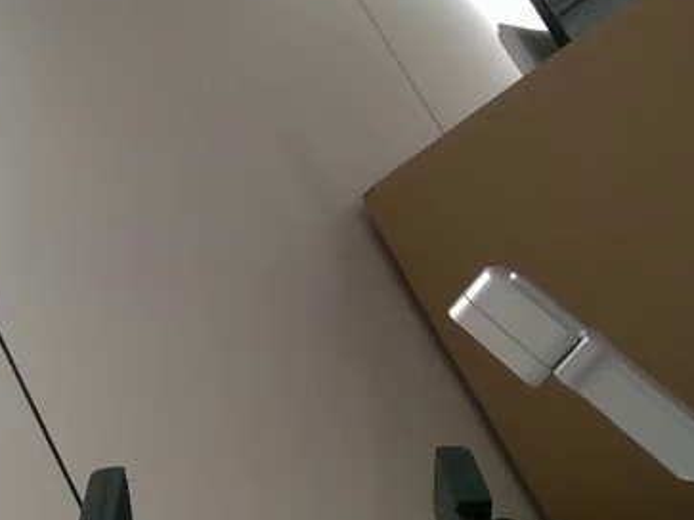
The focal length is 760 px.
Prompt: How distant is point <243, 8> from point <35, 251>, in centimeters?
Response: ~59.0 centimeters

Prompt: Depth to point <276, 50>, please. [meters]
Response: ~1.080 meters

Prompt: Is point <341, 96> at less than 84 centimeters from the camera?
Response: Nope

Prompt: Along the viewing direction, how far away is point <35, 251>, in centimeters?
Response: ~61.7 centimeters

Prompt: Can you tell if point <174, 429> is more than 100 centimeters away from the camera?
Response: Nope

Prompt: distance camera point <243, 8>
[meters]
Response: ~1.071 meters

